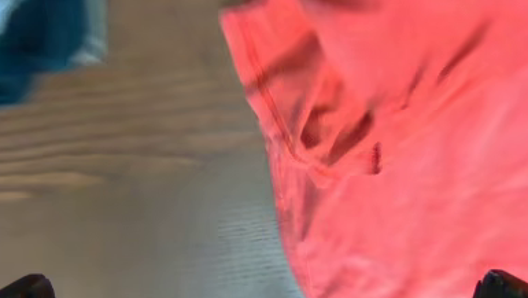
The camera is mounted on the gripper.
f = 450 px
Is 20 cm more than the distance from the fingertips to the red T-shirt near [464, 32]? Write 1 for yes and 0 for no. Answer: 0
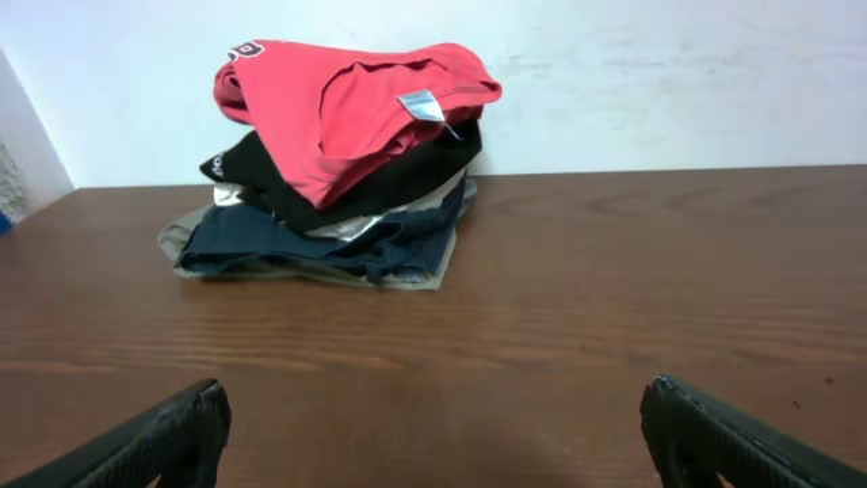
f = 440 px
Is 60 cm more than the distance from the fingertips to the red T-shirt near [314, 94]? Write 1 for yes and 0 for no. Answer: 1
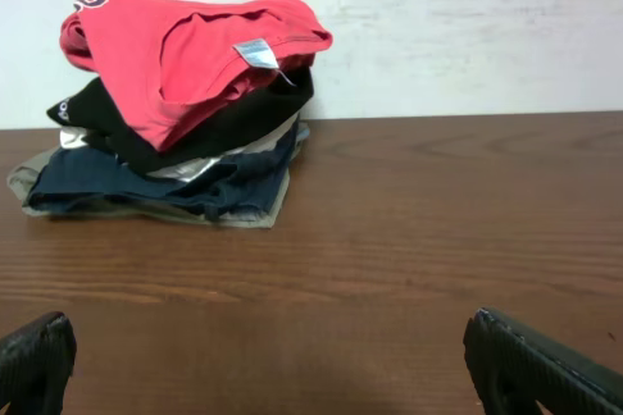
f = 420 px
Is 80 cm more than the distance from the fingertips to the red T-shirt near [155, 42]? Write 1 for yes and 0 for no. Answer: 1
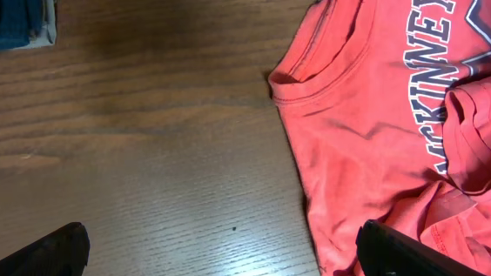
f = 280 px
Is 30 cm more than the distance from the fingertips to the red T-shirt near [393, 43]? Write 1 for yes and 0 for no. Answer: 1
